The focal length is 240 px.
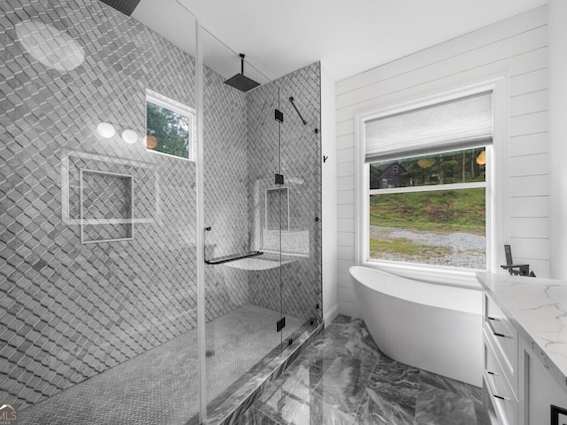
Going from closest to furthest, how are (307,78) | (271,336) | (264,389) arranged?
1. (264,389)
2. (271,336)
3. (307,78)

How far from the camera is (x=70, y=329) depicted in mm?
1136

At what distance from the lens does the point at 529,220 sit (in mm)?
2064

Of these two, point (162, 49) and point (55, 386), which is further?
point (162, 49)

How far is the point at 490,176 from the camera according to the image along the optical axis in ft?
7.53

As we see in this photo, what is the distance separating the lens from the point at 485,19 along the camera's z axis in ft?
7.06

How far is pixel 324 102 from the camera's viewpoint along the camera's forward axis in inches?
107

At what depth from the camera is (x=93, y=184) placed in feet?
3.70

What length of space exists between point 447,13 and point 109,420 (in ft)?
11.7

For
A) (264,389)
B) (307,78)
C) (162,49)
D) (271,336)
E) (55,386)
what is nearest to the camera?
(55,386)

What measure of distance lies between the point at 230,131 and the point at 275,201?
28.7 inches

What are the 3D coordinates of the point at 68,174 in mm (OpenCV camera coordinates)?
(-995, -176, 1075)

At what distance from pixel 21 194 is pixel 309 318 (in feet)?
7.81

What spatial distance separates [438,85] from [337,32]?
1128 millimetres

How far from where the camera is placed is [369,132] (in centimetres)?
286

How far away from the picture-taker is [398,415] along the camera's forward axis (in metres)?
1.51

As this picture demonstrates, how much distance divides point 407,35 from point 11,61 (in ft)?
9.17

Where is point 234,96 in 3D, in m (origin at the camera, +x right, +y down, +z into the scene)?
(-0.38, -0.89, 1.84)

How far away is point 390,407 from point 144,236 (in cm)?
184

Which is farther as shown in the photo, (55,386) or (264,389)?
(264,389)

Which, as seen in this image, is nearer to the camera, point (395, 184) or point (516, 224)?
point (516, 224)

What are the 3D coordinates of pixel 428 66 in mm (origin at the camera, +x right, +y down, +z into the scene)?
(1433, -1457, 2484)

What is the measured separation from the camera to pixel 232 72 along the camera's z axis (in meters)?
1.89
